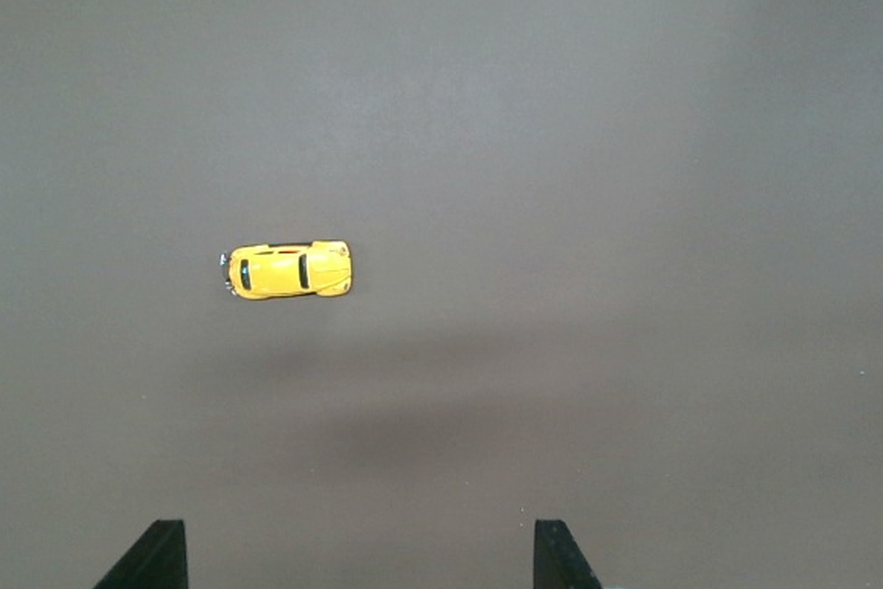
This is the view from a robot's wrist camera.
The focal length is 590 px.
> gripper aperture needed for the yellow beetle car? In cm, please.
Roughly 4.5 cm
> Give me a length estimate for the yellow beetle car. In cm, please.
Roughly 11.2 cm
